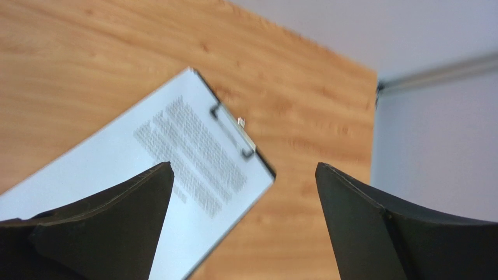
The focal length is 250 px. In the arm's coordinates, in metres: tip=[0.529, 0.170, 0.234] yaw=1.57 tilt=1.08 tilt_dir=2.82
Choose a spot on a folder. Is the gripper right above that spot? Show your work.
Folder: at (272, 172)
Where the gripper would land: (164, 168)
Gap right in the picture ~ 0.175 m
Gap up in the picture ~ -0.009 m
Picture right, in the arm's axes = (cos(yaw), sin(yaw)) = (cos(1.57), sin(1.57)) = (0.001, 1.000)
Picture up, in the arm's axes = (-sin(yaw), cos(yaw)) = (-1.000, 0.001)
Move = gap right * picture right + gap up * picture up = 0.175 * (0.001, 1.000) + (-0.009) * (-1.000, 0.001) = (0.009, 0.175) m
New position = tip + move = (0.529, 0.170) + (0.009, 0.175) = (0.538, 0.345) m
Length of the move = sqrt(0.009**2 + 0.175**2) = 0.175 m
Lined up (within 0.02 m)? 0.175 >= 0.02, so no
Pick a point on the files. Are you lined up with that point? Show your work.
Files: at (117, 157)
Where the gripper would land: (164, 168)
Gap right in the picture ~ -0.057 m
Gap up in the picture ~ 0.013 m
Picture right, in the arm's axes = (cos(yaw), sin(yaw)) = (cos(1.57), sin(1.57)) = (0.001, 1.000)
Picture up, in the arm's axes = (-sin(yaw), cos(yaw)) = (-1.000, 0.001)
Move = gap right * picture right + gap up * picture up = -0.057 * (0.001, 1.000) + 0.013 * (-1.000, 0.001) = (-0.013, -0.057) m
New position = tip + move = (0.529, 0.170) + (-0.013, -0.057) = (0.516, 0.113) m
Length of the move = sqrt((-0.013)**2 + (-0.057)**2) = 0.058 m
Lined up (within 0.02 m)? 0.058 >= 0.02, so no
